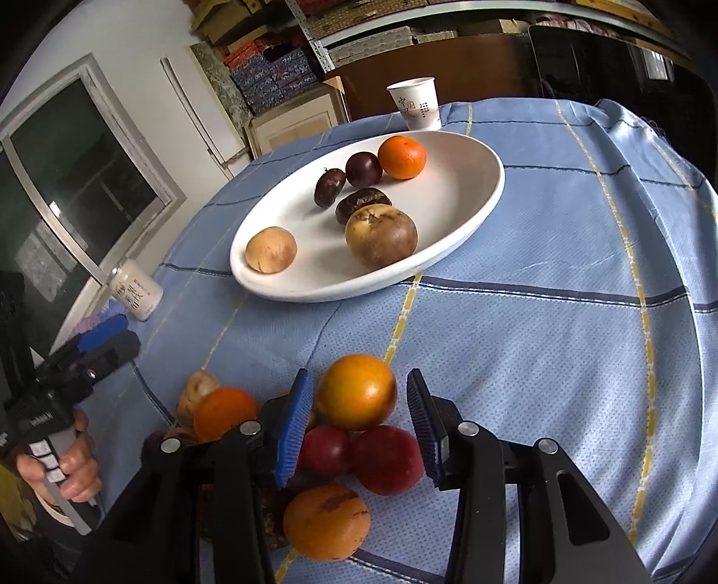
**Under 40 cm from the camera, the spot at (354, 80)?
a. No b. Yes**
a.

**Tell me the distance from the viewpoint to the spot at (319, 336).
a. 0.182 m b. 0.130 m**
a.

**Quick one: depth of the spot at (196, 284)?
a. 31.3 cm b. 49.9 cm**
a.

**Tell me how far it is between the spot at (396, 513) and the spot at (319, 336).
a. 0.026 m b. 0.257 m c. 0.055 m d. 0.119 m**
d.

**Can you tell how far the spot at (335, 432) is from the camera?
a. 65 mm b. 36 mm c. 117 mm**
c.

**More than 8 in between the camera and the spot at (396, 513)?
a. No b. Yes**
a.

